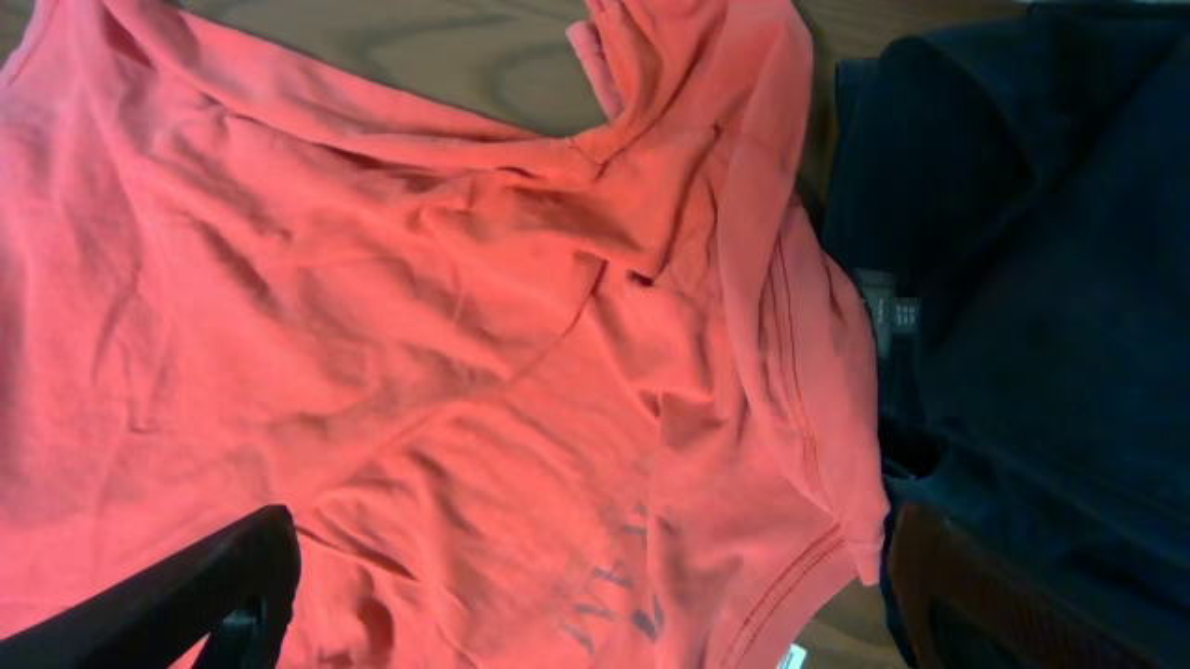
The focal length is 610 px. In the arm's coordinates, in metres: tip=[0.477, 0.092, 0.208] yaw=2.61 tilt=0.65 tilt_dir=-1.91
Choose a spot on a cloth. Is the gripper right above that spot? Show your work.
Cloth: pixel (398, 316)
Going straight down, the gripper lands at: (652, 489)
Error right in the picture ≈ -0.141 m
Error up in the picture ≈ 0.092 m
Picture right, in the arm's axes = (cos(yaw), sin(yaw)) = (cos(2.61), sin(2.61)) = (-0.862, 0.507)
Picture up, in the arm's axes = (-sin(yaw), cos(yaw)) = (-0.507, -0.862)
Move = error right × picture right + error up × picture up = -0.141 × (-0.862, 0.507) + 0.092 × (-0.507, -0.862) = (0.075, -0.151) m
Target = tip + move = (0.477, 0.092) + (0.075, -0.151) = (0.552, -0.059) m
Length of the move = √(0.075² + (-0.151)²) = 0.169 m
Lined up (within 0.02 m)? 0.169 ≥ 0.02, so no
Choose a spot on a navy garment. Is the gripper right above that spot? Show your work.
Navy garment: pixel (1010, 183)
Going straight down, the gripper lands at: (652, 489)
Error right in the picture ≈ 0.145 m
Error up in the picture ≈ 0.122 m
Picture right, in the arm's axes = (cos(yaw), sin(yaw)) = (cos(2.61), sin(2.61)) = (-0.862, 0.507)
Picture up, in the arm's axes = (-sin(yaw), cos(yaw)) = (-0.507, -0.862)
Move = error right × picture right + error up × picture up = 0.145 × (-0.862, 0.507) + 0.122 × (-0.507, -0.862) = (-0.187, -0.032) m
Target = tip + move = (0.477, 0.092) + (-0.187, -0.032) = (0.290, 0.060) m
Length of the move = √((-0.187)² + (-0.032)²) = 0.190 m
Lined up (within 0.02 m)? 0.190 ≥ 0.02, so no
